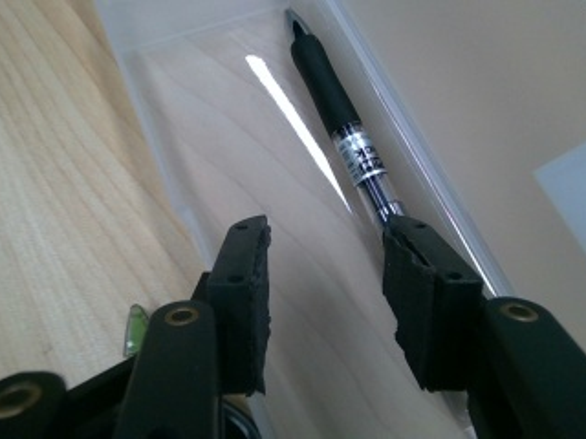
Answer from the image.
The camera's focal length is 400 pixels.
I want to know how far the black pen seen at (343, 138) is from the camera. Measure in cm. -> 12.9
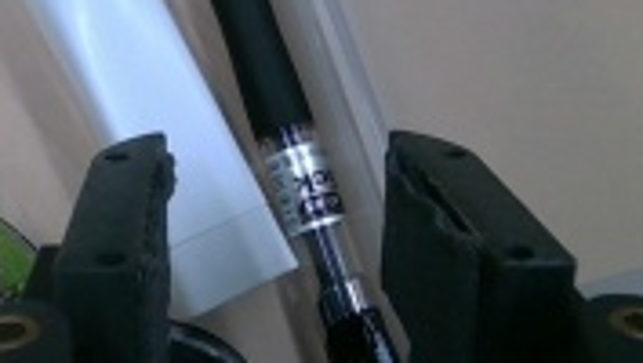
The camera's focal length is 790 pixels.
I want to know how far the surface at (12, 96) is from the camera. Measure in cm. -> 14.5
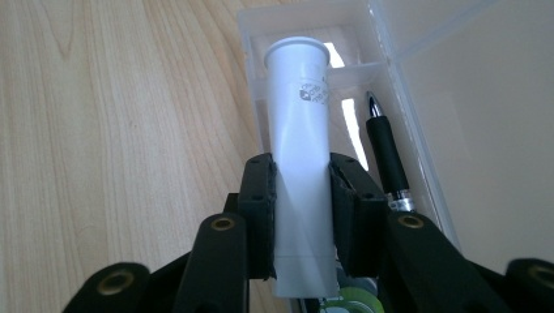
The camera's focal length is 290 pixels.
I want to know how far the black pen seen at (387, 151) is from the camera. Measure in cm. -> 13.6
